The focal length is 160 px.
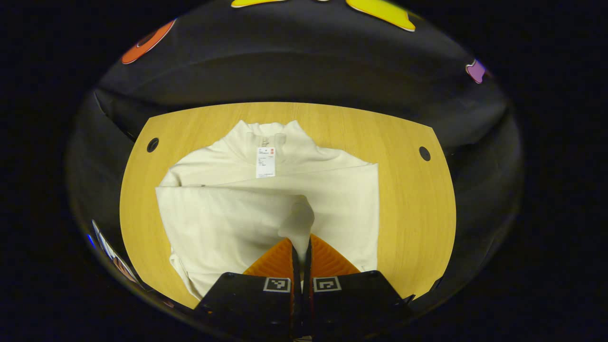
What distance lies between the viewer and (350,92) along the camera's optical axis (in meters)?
0.349

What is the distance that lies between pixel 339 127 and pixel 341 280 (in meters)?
0.411

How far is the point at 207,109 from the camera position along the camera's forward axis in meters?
0.374

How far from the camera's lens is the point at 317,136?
0.386 meters

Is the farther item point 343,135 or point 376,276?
point 343,135

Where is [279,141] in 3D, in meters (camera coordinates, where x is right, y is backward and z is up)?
(-0.056, -0.353, 0.092)

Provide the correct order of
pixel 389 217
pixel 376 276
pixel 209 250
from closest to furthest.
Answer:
pixel 376 276
pixel 209 250
pixel 389 217

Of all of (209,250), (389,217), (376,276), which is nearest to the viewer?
(376,276)

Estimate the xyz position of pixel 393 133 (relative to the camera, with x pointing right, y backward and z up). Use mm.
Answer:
(303, -426, 156)

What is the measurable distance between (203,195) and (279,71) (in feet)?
1.151

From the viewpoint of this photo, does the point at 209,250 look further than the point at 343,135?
No

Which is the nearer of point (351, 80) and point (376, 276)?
point (376, 276)

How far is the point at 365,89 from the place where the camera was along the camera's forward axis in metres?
0.326

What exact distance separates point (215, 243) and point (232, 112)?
0.398 meters

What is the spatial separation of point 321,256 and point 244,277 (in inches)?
2.41

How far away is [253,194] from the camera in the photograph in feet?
0.917

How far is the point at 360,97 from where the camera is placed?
364mm

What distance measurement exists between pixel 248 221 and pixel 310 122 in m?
0.319

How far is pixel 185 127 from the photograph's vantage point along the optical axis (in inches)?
14.27

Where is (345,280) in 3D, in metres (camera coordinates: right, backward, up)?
(0.023, -0.061, -0.066)

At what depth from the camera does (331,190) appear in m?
0.340

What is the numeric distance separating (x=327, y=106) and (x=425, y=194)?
46.1cm

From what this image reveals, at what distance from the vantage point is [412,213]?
361 mm
